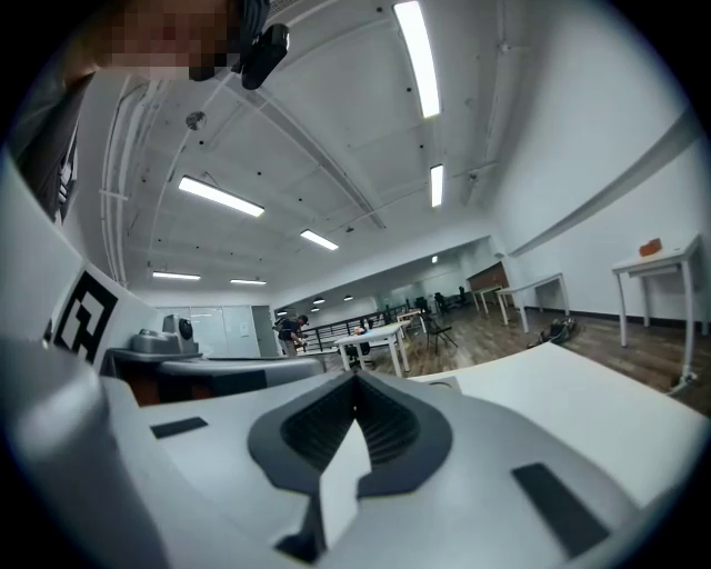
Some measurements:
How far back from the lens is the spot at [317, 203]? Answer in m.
about 3.28 m
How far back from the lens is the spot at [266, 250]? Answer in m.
about 4.54 m
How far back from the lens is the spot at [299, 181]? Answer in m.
about 2.59 m
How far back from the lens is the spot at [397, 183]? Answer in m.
about 3.05 m
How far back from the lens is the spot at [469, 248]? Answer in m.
about 4.75 m
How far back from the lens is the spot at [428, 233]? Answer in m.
about 4.11 m
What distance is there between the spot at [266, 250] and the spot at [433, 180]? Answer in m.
about 4.54 m
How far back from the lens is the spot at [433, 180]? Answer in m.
about 2.28 m
